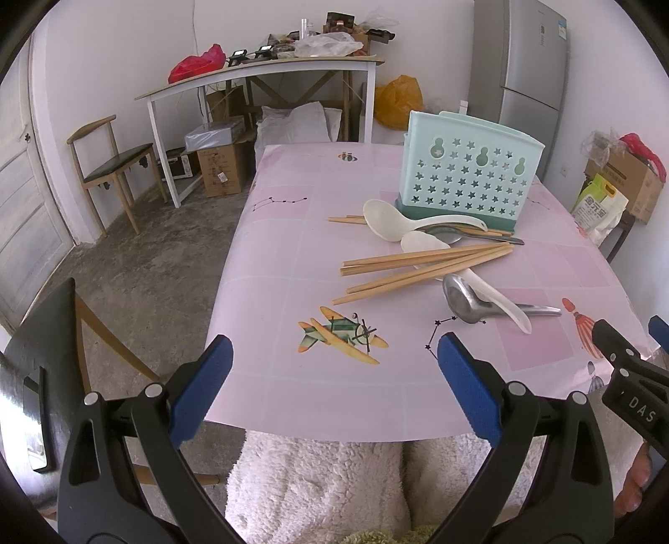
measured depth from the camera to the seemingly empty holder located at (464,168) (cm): 26.7
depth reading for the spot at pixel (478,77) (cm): 141.5
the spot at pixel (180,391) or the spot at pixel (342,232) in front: spot at pixel (180,391)
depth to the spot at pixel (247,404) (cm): 15.8
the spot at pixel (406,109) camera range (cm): 148.9
